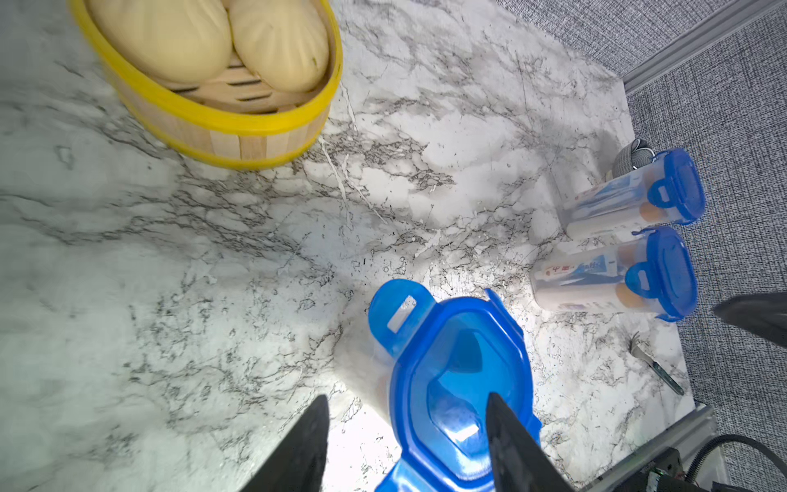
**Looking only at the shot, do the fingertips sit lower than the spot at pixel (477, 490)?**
No.

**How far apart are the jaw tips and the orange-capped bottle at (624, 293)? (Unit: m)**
Looks like 0.292 meters.

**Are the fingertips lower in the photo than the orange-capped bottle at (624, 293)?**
Yes.

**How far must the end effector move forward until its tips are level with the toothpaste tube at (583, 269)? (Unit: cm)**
Around 21.1 centimeters to go.

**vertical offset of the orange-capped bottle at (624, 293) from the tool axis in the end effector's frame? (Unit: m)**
Move the gripper 0.075 meters down.

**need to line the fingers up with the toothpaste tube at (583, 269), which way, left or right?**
Confirmed: right.

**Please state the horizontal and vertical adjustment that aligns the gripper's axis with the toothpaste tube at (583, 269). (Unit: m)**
Shift 0.208 meters right and 0.073 meters down.

